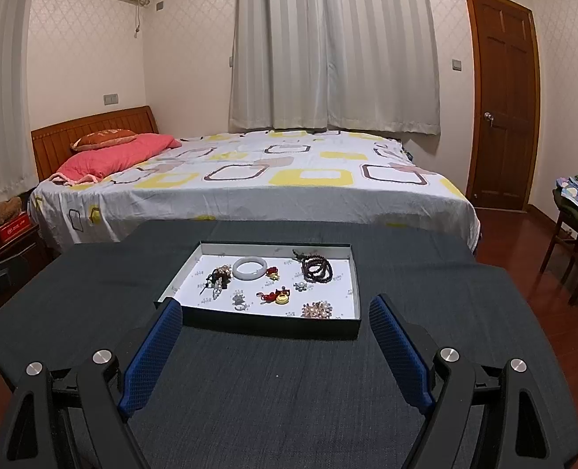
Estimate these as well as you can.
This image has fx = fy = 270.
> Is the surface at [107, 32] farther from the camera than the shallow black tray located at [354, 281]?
yes
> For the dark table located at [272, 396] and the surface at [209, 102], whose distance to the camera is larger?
the surface at [209, 102]
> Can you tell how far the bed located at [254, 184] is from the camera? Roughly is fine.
around 809 millimetres
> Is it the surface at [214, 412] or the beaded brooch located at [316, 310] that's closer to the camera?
the surface at [214, 412]
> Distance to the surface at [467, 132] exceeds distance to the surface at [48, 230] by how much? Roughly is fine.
around 774 millimetres
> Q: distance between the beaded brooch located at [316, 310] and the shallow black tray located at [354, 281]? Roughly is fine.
around 91 millimetres
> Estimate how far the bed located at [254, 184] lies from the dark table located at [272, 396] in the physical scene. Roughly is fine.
around 633 millimetres
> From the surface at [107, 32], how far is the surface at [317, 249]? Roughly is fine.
around 2426 millimetres
